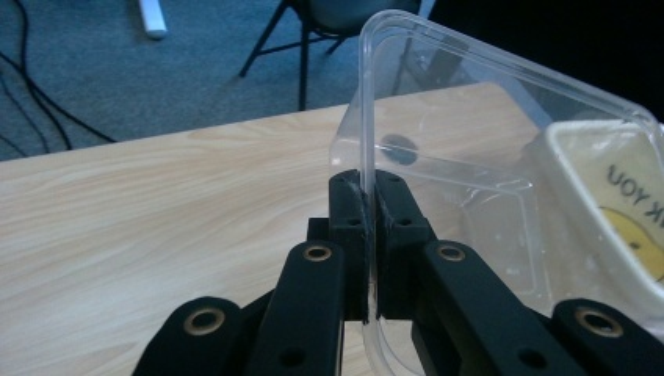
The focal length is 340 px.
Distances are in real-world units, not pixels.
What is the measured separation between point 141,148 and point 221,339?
35.3 centimetres

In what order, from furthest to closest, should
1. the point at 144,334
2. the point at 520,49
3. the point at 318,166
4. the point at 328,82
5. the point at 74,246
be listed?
1. the point at 328,82
2. the point at 520,49
3. the point at 318,166
4. the point at 74,246
5. the point at 144,334

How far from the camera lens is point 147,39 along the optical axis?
1.28 metres

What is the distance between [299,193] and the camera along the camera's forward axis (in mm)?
362

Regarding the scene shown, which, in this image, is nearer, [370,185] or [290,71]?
[370,185]

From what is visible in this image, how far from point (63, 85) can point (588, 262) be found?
1.42 meters

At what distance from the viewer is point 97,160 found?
332mm

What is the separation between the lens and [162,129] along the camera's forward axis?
1090mm

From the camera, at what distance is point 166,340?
0.175 ft

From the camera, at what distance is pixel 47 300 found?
26.3 centimetres

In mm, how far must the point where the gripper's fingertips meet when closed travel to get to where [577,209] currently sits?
218

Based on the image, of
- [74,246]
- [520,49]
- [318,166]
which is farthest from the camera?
[520,49]

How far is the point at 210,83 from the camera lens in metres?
1.23

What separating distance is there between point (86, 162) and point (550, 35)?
1.25m

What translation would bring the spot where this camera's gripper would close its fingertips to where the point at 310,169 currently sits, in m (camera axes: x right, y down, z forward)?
(-0.033, -0.028, 0.268)

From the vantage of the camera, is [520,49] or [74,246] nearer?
[74,246]

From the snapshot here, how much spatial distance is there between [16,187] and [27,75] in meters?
1.11

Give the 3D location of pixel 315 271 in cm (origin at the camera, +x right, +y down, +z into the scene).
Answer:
(-0.3, 1.7, 6.9)

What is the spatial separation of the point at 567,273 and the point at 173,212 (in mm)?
337

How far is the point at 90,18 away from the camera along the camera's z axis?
50.33 inches

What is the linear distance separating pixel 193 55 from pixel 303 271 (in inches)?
56.18

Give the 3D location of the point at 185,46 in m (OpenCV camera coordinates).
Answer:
(-0.567, -0.550, 1.308)

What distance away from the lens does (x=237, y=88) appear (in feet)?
4.09

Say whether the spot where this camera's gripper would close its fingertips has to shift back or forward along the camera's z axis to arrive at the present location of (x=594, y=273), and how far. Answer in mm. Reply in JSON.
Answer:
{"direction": "forward", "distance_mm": 127}

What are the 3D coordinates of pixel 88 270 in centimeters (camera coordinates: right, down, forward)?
(-20.2, 6.8, 28.0)

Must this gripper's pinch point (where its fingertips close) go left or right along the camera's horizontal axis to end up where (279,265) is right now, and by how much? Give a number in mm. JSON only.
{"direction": "left", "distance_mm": 59}
